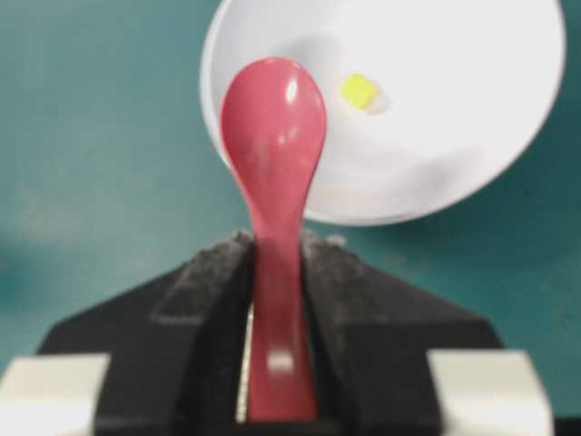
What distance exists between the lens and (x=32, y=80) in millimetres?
371

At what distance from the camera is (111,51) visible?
0.36 m

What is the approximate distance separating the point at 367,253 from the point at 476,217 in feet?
0.18

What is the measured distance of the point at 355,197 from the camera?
26.7 centimetres

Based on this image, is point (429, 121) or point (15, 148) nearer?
point (429, 121)

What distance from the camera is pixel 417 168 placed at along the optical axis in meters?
0.28

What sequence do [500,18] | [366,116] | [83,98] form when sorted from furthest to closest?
[83,98] → [366,116] → [500,18]

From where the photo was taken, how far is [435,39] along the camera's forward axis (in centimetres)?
29.6

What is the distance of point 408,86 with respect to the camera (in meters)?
0.30

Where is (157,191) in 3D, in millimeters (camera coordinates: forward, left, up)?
(332, 73, 20)

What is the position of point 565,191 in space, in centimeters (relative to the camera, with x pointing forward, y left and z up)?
(28.3, -13.3, 1.7)

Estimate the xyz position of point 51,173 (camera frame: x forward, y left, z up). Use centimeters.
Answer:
(35.1, 14.0, 3.1)

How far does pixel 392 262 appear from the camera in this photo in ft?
0.97

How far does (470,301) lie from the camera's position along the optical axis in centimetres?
28.2

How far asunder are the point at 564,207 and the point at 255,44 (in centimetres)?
16.8

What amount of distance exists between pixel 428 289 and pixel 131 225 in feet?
0.54

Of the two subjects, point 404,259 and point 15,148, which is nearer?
point 404,259

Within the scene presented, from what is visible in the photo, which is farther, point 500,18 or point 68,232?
point 68,232

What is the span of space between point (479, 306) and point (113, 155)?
0.22 meters

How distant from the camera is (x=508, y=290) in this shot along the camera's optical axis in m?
0.28

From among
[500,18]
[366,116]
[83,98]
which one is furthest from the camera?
[83,98]

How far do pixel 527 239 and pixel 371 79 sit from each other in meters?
0.11

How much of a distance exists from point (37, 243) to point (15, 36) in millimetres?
143
